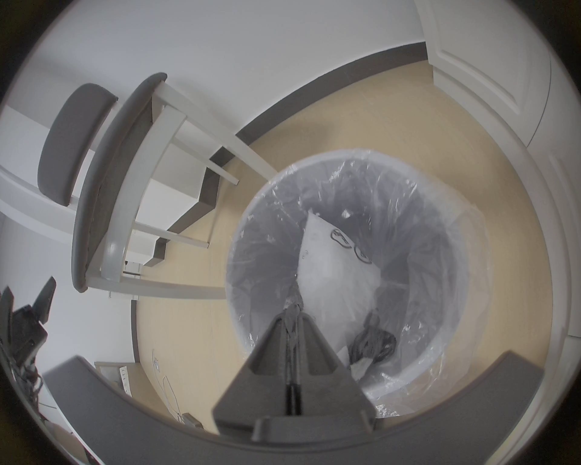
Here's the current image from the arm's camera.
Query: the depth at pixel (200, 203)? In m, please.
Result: 0.691 metres
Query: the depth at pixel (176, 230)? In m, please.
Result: 0.908 metres
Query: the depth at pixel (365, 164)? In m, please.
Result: 0.126 metres
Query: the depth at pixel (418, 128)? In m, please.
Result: 0.302 metres
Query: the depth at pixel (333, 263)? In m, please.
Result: 0.114 metres
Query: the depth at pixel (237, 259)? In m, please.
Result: 0.188 metres
